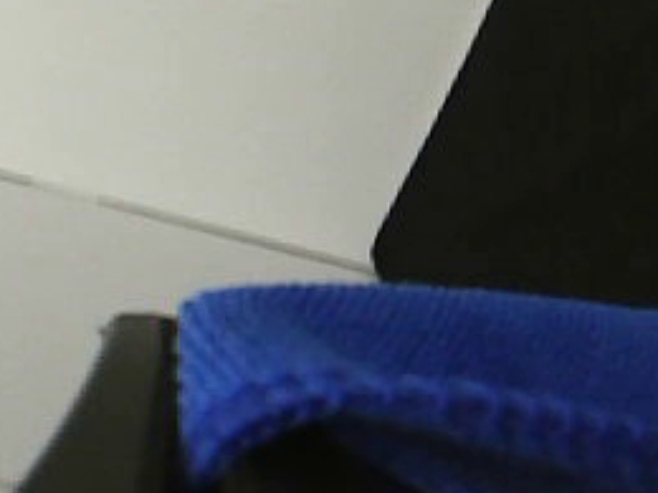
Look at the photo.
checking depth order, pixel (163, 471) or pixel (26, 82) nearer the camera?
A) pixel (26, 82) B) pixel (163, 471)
B
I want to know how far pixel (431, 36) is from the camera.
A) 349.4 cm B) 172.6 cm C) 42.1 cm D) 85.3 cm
D
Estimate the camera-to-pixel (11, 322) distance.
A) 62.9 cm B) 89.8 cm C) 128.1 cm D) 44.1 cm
B
